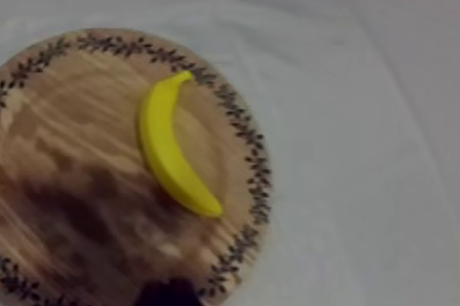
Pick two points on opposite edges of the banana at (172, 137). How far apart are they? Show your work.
True size: about 12.3 cm
Endpoints: (160, 81), (189, 209)
Size in the image = sqrt((189 - 160)^2 + (209 - 81)^2) = 131 px
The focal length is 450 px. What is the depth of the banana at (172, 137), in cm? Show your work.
Distance = focal length * true size / size in the image = 450 * 12.3 / 131 = 42.3 cm
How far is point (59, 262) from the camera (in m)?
0.379
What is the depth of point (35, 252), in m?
0.374
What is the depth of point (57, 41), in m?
0.421
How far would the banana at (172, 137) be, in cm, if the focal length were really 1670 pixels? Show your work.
Distance = focal length * true size / size in the image = 1670 * 12.3 / 131 = 156.8 cm
